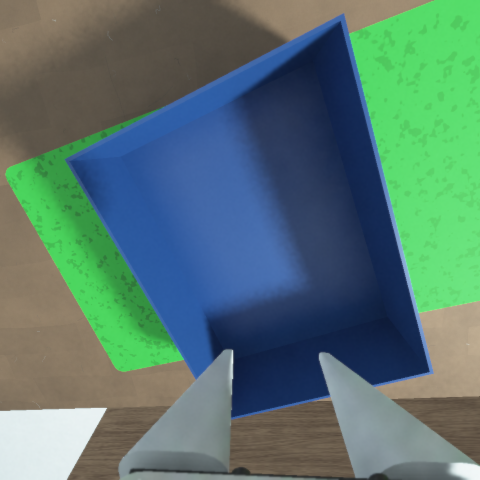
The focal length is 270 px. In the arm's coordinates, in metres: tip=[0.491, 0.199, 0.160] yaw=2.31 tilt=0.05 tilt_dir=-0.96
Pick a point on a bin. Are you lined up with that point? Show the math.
Bin: pixel (265, 225)
Where the gripper would land: (265, 243)
Offset right in the picture ≈ 0.000 m
Offset up in the picture ≈ 0.019 m
Picture right, in the arm's axes = (cos(yaw), sin(yaw)) = (cos(2.31), sin(2.31)) = (-0.674, 0.739)
Picture up, in the arm's axes = (-sin(yaw), cos(yaw)) = (-0.739, -0.674)
Move = offset right · picture right + offset up · picture up = 0.000 · (-0.674, 0.739) + 0.019 · (-0.739, -0.674) = (-0.014, -0.013) m
New position = tip + move = (0.491, 0.199) + (-0.014, -0.013) = (0.477, 0.186) m
Length of the move = √((-0.014)² + (-0.013)²) = 0.019 m
Lined up (within 0.02 m)? 0.019 < 0.02, so yes
